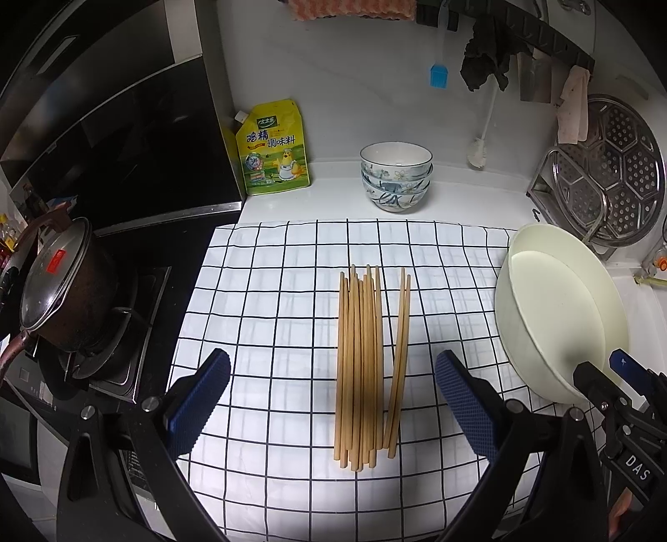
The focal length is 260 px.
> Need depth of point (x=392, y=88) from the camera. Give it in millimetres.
Point (x=392, y=88) sits about 347 millimetres away.
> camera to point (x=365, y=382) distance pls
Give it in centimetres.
About 26.9 centimetres from the camera.
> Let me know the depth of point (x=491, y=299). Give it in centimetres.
I'd say 32.7 centimetres.
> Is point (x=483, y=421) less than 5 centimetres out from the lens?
No
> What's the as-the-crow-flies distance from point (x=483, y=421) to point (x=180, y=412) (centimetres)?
The distance is about 9.7 centimetres.
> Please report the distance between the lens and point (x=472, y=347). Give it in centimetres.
About 28.8 centimetres from the camera.
